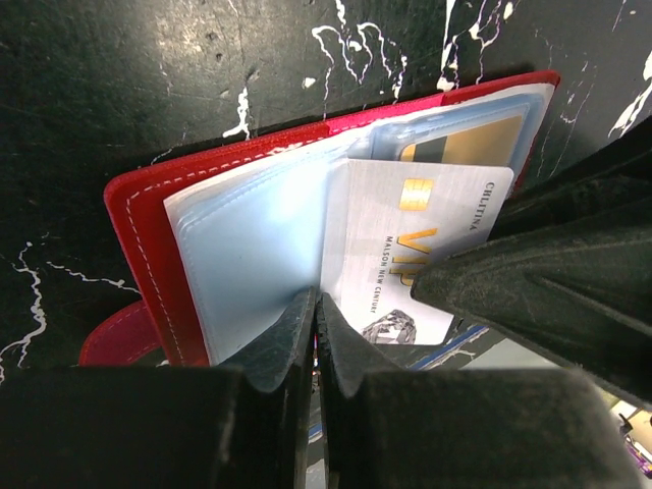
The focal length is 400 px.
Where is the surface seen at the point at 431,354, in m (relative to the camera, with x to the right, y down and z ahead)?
(0.078, 0.074, 0.276)

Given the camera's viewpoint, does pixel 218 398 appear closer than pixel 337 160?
Yes

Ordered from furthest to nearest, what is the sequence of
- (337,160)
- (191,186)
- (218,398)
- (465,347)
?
(465,347), (337,160), (191,186), (218,398)

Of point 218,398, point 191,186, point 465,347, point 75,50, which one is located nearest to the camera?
point 218,398

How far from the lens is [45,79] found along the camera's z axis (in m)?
0.072

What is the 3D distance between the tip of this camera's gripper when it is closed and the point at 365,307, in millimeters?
21

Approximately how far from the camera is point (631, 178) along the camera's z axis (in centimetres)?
11.9

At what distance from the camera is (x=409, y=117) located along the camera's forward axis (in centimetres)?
11.9

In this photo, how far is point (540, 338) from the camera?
129mm

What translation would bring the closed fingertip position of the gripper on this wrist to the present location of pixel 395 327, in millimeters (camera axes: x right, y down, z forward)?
(33, 14, 13)

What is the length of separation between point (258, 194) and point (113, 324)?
0.178 ft

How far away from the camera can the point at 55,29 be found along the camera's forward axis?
68 mm

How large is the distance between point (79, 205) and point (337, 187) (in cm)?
6.7

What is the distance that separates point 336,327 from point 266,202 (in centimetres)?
3.8

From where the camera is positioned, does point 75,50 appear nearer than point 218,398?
No

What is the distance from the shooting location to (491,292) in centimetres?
12.6

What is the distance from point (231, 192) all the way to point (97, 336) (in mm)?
56

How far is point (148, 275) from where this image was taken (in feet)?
0.334

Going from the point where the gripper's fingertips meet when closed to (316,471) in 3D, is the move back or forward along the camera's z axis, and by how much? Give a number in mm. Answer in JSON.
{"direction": "forward", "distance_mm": 139}

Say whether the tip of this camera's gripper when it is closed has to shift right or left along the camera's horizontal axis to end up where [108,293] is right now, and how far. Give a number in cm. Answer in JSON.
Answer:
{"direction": "left", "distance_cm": 5.5}

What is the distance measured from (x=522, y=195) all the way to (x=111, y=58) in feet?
0.417

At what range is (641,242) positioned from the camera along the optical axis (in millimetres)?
104

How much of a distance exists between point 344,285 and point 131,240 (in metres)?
0.076

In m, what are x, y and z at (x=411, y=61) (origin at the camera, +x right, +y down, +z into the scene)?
(0.027, -0.053, 0.114)

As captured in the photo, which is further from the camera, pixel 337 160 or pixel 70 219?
pixel 337 160

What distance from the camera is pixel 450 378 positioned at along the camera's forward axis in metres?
0.033

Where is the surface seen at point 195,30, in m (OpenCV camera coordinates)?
(-0.025, -0.044, 0.080)
